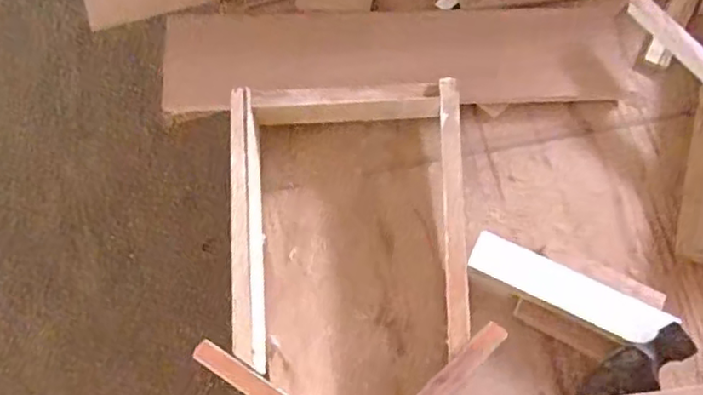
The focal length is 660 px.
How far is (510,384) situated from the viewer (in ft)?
1.889

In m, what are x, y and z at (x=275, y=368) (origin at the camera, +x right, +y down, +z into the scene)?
(-0.069, 0.155, 0.595)

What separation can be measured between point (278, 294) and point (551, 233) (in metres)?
0.269

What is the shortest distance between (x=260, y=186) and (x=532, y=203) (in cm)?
27.1

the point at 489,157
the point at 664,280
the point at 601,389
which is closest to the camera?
the point at 601,389

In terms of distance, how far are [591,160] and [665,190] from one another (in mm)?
74

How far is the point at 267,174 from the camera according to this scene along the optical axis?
673 millimetres

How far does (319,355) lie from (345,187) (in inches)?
6.72

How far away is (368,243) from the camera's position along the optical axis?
63.9 centimetres

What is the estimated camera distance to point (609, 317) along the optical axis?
56.7 cm

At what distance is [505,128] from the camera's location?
0.683 metres

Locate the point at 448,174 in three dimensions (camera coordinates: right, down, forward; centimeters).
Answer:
(9.1, -2.2, 61.3)

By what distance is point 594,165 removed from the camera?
0.655 m

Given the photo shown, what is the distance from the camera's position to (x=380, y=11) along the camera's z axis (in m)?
0.739

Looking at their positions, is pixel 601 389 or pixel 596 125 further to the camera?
pixel 596 125

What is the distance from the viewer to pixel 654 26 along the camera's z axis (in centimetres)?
66.5

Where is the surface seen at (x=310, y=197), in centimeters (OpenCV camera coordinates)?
(-4.2, 0.0, 66.3)

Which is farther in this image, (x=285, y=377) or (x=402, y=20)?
(x=402, y=20)

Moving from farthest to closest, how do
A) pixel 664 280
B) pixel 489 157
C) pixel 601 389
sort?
pixel 489 157, pixel 664 280, pixel 601 389

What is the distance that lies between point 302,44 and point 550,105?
0.275 meters

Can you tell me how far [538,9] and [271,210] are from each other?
0.361 meters

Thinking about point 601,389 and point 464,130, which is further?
point 464,130

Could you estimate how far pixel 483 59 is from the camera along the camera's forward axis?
0.708 metres
